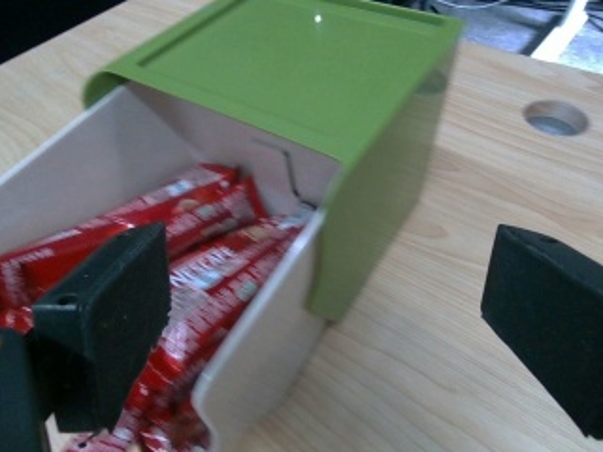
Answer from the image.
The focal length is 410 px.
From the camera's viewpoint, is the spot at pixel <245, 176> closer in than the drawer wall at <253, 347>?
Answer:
No.
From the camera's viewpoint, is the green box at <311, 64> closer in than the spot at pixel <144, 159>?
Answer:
Yes.
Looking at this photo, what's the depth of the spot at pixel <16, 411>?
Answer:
About 4.7 cm.
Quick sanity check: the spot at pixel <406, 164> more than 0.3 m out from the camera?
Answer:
No.
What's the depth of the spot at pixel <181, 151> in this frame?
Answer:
About 25.9 cm.
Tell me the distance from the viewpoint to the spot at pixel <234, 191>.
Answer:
About 23.8 cm.
